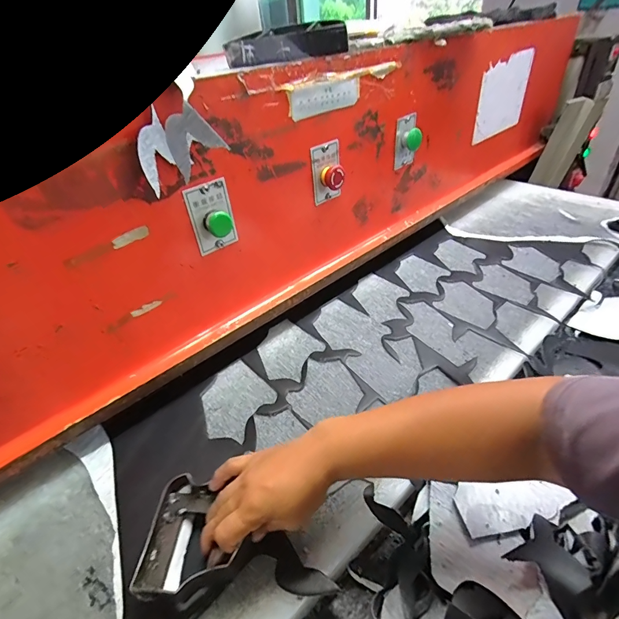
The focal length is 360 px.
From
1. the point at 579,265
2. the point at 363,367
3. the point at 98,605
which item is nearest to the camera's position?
the point at 98,605

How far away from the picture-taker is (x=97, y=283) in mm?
426

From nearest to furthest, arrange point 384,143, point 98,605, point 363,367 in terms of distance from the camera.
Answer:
1. point 98,605
2. point 363,367
3. point 384,143

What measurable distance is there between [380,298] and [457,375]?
0.223 m

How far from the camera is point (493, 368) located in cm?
55.9

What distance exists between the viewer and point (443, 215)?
2.965 ft

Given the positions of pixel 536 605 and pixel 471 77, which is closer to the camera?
pixel 536 605

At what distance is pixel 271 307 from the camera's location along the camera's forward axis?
0.602 metres

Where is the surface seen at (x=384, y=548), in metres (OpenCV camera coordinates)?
(0.084, 0.266, 0.405)

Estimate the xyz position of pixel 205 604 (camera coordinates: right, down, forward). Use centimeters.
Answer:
(-10.0, 28.5, 35.0)

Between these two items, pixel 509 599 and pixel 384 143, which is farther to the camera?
pixel 384 143

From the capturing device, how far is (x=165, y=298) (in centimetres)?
48.4

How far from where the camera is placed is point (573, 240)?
803 mm

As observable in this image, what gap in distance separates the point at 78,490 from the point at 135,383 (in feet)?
0.458

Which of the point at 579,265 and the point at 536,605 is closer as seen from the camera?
the point at 536,605

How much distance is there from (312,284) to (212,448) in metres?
0.314

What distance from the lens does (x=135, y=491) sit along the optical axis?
444 mm

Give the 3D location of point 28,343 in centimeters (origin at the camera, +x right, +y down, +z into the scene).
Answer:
(-30.7, 3.7, 39.6)

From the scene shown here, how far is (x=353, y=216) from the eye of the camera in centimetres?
69.5

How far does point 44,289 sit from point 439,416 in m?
0.423

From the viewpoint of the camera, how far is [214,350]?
55.2cm

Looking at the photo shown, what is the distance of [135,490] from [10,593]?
0.445ft

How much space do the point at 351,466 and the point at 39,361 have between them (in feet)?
1.183
